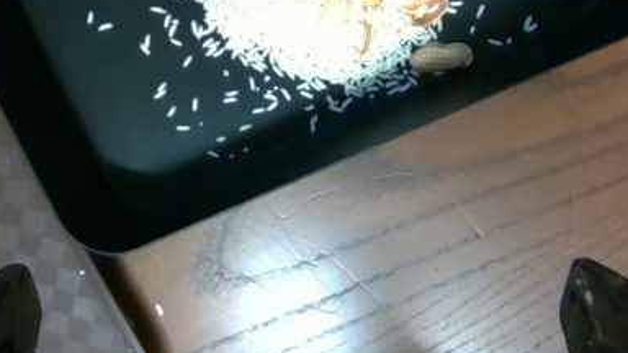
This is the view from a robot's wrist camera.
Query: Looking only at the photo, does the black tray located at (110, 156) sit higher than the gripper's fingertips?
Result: Yes.
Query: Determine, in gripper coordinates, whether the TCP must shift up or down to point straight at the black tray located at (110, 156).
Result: Go down.
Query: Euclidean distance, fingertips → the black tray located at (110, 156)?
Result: Something like 19.2 cm.
